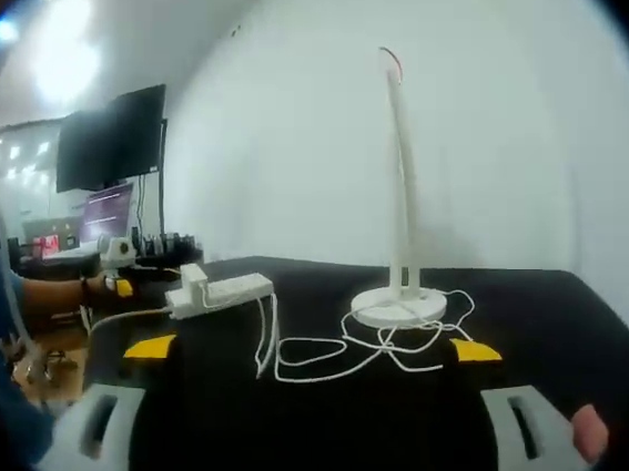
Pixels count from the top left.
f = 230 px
distance from camera to the lamp at column 403, row 190? In mm, please. Number only.

320

Give me the range from the camera to the point at column 467, row 317. In mm, please. Number only.

255

Nearer to camera: the point at column 489, row 172, or the point at column 352, row 374?

point at column 352, row 374

